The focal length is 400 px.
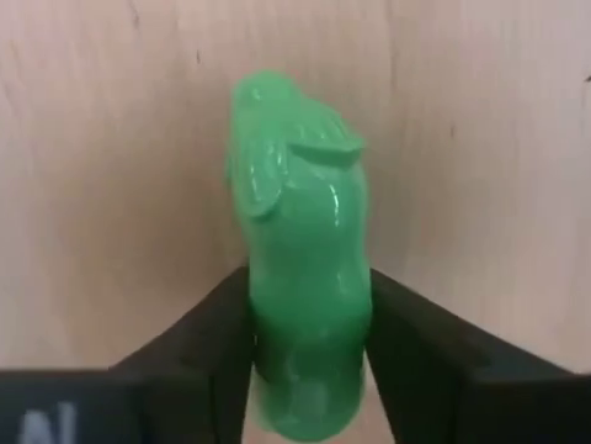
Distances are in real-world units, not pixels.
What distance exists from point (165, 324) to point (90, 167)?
1.65 inches

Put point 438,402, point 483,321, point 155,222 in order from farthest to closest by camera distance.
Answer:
point 483,321
point 155,222
point 438,402

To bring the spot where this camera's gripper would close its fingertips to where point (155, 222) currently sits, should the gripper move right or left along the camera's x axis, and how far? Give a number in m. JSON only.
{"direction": "left", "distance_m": 0.032}

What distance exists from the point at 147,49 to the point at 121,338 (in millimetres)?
67

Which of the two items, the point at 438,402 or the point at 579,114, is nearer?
the point at 438,402

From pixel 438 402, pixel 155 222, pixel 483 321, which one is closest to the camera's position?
pixel 438 402

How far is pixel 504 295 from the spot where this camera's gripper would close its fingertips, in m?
0.054

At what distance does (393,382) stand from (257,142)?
5.4 centimetres

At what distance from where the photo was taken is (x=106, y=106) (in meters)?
0.079

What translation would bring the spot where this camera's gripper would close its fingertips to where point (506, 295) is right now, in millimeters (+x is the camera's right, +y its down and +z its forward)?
(55, 1, 2)

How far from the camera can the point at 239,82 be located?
82mm

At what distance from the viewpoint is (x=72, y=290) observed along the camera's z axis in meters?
0.090

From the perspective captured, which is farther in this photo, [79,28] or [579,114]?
[579,114]

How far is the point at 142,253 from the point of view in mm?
90

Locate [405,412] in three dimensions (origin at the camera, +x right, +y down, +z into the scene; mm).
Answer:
(20, 35, 75)

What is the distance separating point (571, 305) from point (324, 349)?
7.6 cm

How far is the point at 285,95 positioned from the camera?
0.272 ft

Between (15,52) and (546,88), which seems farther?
(546,88)

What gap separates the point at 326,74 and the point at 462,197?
44 mm

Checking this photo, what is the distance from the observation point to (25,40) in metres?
0.072

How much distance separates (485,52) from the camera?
89mm

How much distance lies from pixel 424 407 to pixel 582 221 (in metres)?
0.072

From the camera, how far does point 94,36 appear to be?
0.244 ft

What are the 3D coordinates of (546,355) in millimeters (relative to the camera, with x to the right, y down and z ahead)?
(71, 38, 121)

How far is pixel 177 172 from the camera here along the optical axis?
3.37 inches

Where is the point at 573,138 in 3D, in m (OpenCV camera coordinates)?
(0.065, -0.020, 0.100)
